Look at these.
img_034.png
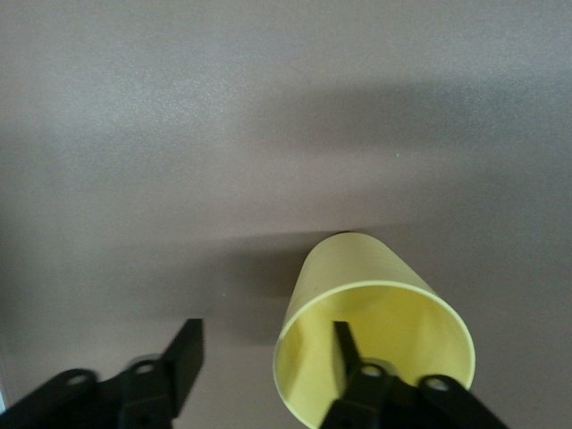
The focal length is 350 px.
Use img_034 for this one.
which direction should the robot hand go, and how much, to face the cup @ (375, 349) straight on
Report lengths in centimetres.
right by 5.6 and down by 0.9
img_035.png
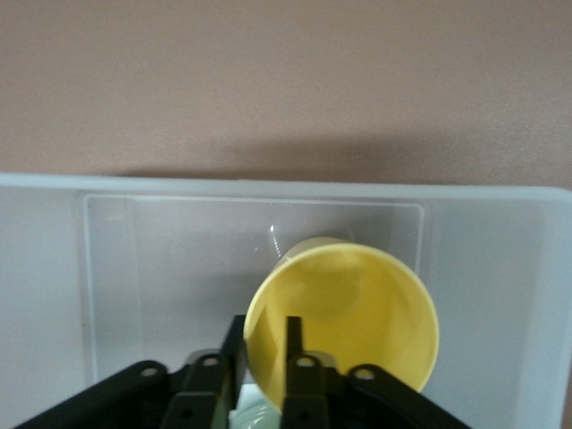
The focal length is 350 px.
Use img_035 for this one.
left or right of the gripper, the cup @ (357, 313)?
right
